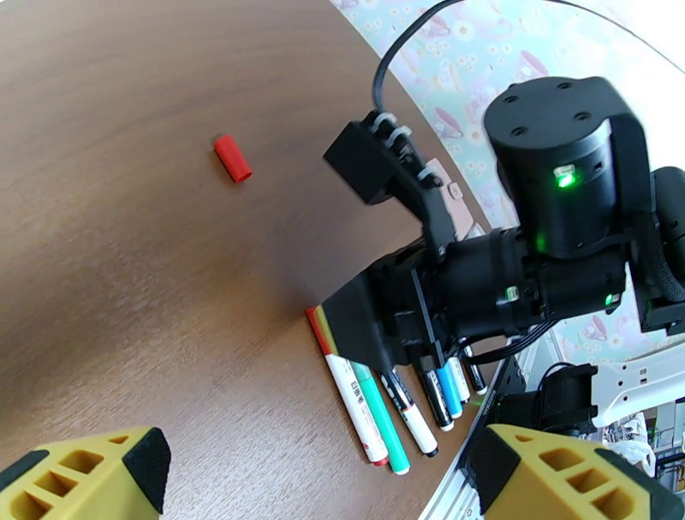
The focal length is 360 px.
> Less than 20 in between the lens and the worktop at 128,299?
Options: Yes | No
Yes
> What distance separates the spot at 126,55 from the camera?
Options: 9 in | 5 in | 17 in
9 in
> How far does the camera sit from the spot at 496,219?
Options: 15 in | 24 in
24 in
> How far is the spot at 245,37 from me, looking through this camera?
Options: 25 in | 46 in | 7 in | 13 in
13 in
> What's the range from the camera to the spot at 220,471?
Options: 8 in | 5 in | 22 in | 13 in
8 in
